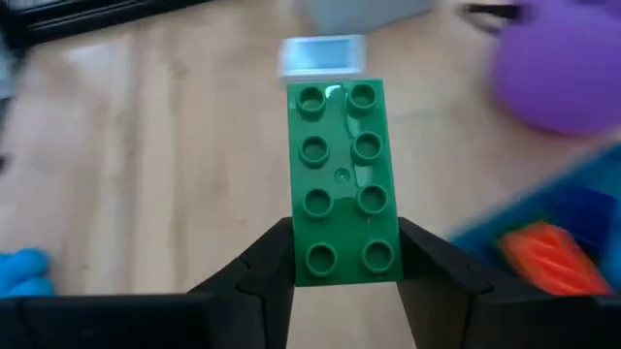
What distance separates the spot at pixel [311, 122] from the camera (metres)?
Roughly 0.103 meters.
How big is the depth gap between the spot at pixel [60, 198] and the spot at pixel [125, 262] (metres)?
Roughly 0.044 meters.
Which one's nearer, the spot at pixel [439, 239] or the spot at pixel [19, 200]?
The spot at pixel [439, 239].
